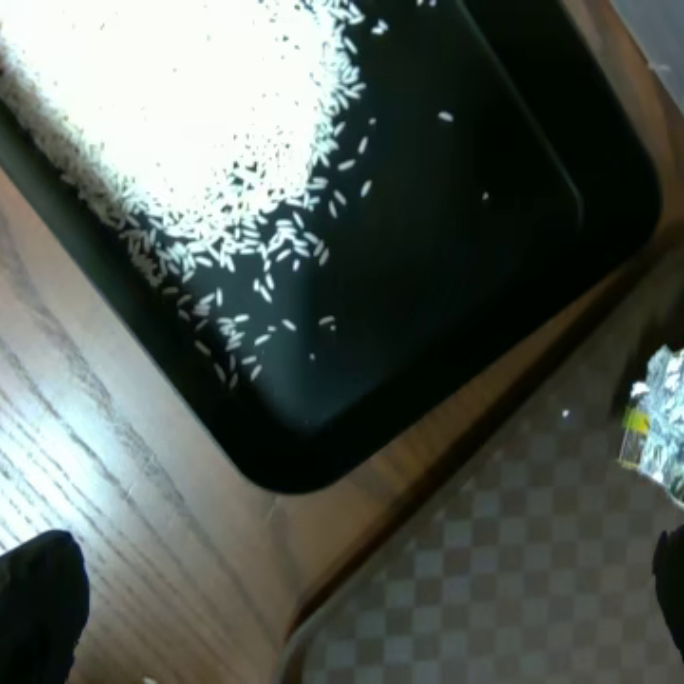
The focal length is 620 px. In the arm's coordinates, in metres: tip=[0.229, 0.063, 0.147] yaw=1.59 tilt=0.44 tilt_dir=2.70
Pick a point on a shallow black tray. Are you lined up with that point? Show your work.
Shallow black tray: pixel (517, 227)
Where the gripper would land: (286, 401)
Offset right in the image ≈ 0.095 m
Offset up in the image ≈ 0.072 m
Image right, in the arm's axes = (cos(yaw), sin(yaw)) = (cos(1.59), sin(1.59)) = (-0.019, 1.000)
Image up, in the arm's axes = (-sin(yaw), cos(yaw)) = (-1.000, -0.019)
Move = offset right × image right + offset up × image up = 0.095 × (-0.019, 1.000) + 0.072 × (-1.000, -0.019) = (-0.074, 0.094) m
New position = tip + move = (0.229, 0.063) + (-0.074, 0.094) = (0.155, 0.157) m
Distance to move = √((-0.074)² + 0.094²) = 0.120 m
Lined up (within 0.02 m)? 0.120 ≥ 0.02, so no
